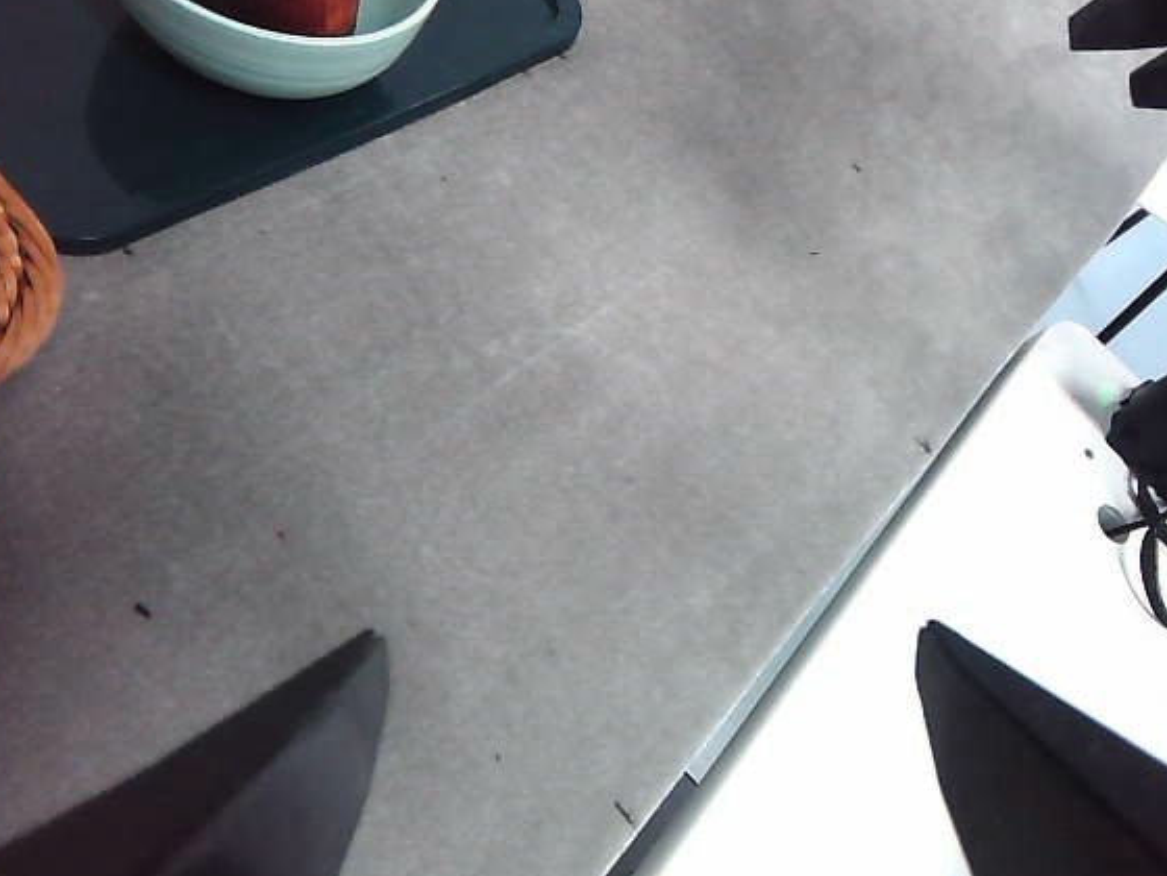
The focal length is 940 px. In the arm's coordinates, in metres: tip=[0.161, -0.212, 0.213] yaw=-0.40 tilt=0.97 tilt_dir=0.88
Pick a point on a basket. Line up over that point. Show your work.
Basket: at (17, 265)
Spot straight below the gripper: (406, 852)
Error right in the image ≈ -0.125 m
Error up in the image ≈ 0.120 m
Image right, in the arm's axes = (cos(yaw), sin(yaw)) = (cos(-0.40), sin(-0.40)) = (0.921, -0.389)
Image up, in the arm's axes = (-sin(yaw), cos(yaw)) = (0.389, 0.921)
Move = error right × image right + error up × image up = -0.125 × (0.921, -0.389) + 0.120 × (0.389, 0.921) = (-0.068, 0.159) m
Goal = tip + move = (0.161, -0.212) + (-0.068, 0.159) = (0.093, -0.053) m
Distance to move = √((-0.068)² + 0.159²) = 0.173 m
Already lined up (within 0.02 m)? 0.173 ≥ 0.02, so no
